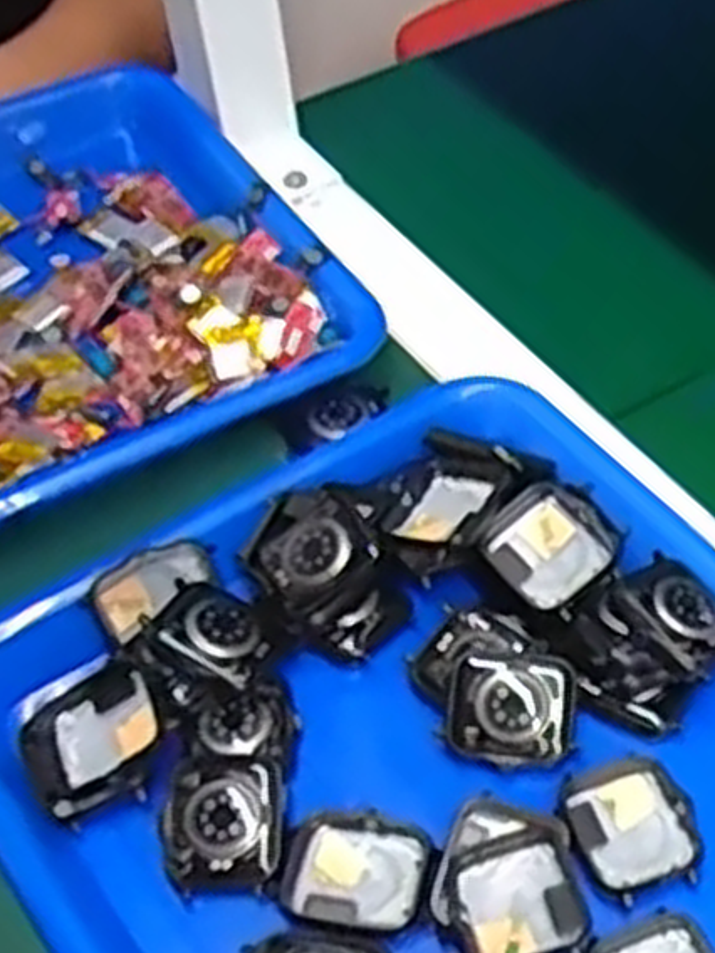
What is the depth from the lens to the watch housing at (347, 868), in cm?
40.9
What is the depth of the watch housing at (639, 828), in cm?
41.9
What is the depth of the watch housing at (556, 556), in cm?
46.3
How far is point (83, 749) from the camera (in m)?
0.426
